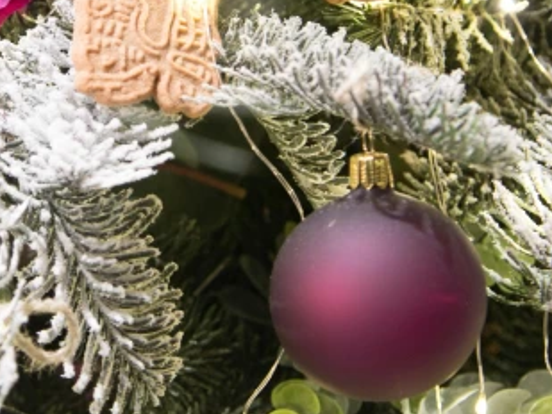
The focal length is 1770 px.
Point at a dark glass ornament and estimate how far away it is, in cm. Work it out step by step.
Pixel: (377, 297)
Edges: (272, 279), (485, 314)
Apparent size = sqrt((485 - 272)^2 + (314 - 279)^2) = 216 px
Actual size: about 6.5 cm
Depth = focal length * actual size / apparent size = 1770 * 6.5 / 216 = 53.3 cm
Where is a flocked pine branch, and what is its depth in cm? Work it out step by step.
Pixel: (358, 90)
Edges: (225, 43), (518, 143)
Apparent size = sqrt((518 - 225)^2 + (143 - 43)^2) = 310 px
Actual size: about 9.0 cm
Depth = focal length * actual size / apparent size = 1770 * 9.0 / 310 = 51.4 cm
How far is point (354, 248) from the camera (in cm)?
53.5
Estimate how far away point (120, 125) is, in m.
0.539
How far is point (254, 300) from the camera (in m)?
0.690
